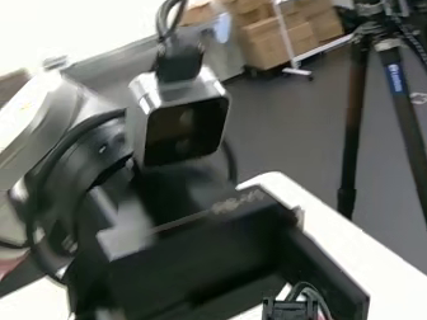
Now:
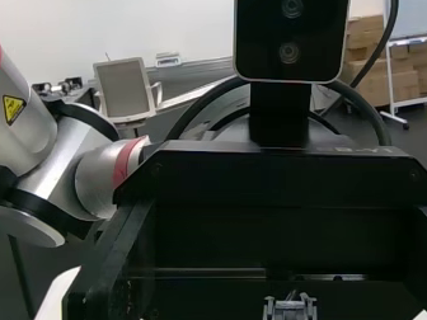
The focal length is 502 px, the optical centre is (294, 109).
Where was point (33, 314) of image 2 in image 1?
out of view
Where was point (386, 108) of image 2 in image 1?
[289, 64]
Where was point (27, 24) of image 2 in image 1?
out of view
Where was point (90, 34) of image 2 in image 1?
out of view
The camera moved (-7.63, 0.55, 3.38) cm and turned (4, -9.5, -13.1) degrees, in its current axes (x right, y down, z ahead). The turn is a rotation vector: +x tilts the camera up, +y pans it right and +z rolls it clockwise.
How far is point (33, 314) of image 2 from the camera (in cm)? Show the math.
Same point in image 1: out of view, so can't triangulate
Depth ≈ 227.9 cm
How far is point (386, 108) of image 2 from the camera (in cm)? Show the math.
Same point in image 1: (289, 64)
Lens distortion: small
Corrected for the turn = (289, 64) rotated by (-4, 9.5, 13.1) degrees = (379, 108)
Parallax in x = 379 − 386 = -7 px, too small to triangulate
Depth ≈ 523.8 cm
